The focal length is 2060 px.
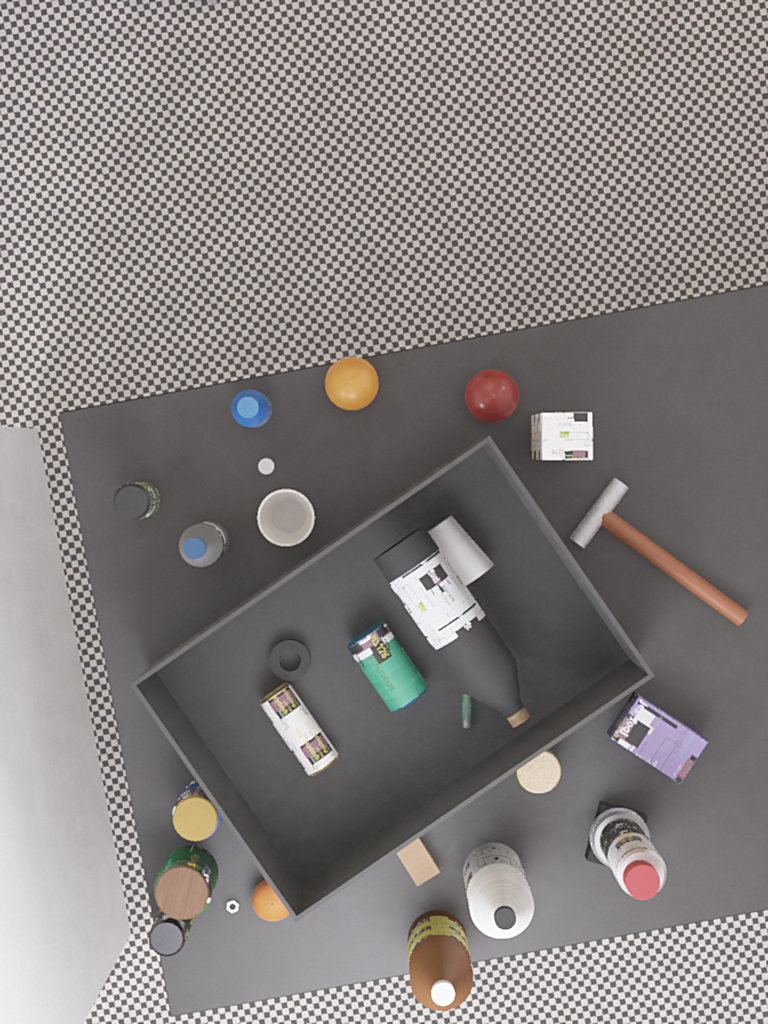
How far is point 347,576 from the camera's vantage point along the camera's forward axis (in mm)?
3042

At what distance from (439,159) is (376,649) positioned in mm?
1117

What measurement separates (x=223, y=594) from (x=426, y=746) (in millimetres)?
375

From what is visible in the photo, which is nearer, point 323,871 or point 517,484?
point 517,484

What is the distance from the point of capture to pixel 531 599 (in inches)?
119.80

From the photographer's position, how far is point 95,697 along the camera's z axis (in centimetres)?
374.2

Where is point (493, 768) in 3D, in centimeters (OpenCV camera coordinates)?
(15.5, 36.4, 292.5)

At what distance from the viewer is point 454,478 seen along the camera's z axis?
3.038 metres

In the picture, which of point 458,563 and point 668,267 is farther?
point 668,267

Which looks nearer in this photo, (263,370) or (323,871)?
(323,871)

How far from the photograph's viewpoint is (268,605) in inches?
119.81

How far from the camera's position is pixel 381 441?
9.971ft

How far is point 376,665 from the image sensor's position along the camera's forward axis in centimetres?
298.1

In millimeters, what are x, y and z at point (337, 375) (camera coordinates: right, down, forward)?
(-67, -197, 2971)

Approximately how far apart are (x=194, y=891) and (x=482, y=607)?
23.10 inches

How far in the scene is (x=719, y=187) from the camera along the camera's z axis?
3.715m

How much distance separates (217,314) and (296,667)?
91.1 centimetres

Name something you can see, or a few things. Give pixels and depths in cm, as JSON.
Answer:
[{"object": "bottle", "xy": [251, 408], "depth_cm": 289.0}, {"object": "hammer", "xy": [650, 550], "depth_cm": 301.8}]
